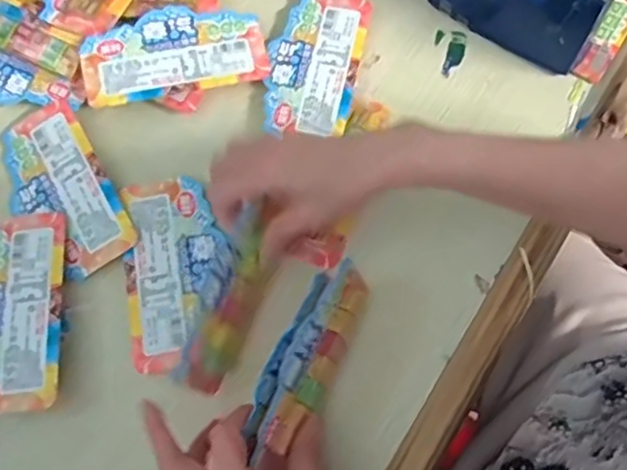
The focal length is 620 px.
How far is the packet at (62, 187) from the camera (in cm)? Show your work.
Endpoints: (19, 120), (101, 269)
True size ~ 13.3 cm
Size in the image = sqrt((101 - 19)**2 + (269 - 120)**2) = 170 px
Depth = focal length * true size / size in the image = 620 * 13.3 / 170 = 48.5 cm
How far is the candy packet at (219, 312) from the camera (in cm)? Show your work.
Endpoints: (265, 207), (193, 390)
True size ~ 13.7 cm
Size in the image = sqrt((265 - 193)**2 + (390 - 207)**2) = 197 px
Depth = focal length * true size / size in the image = 620 * 13.7 / 197 = 43.1 cm
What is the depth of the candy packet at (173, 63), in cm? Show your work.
Endpoints: (79, 68), (264, 36)
True size ~ 15.4 cm
Size in the image = sqrt((264 - 79)**2 + (68 - 36)**2) = 188 px
Depth = focal length * true size / size in the image = 620 * 15.4 / 188 = 50.8 cm
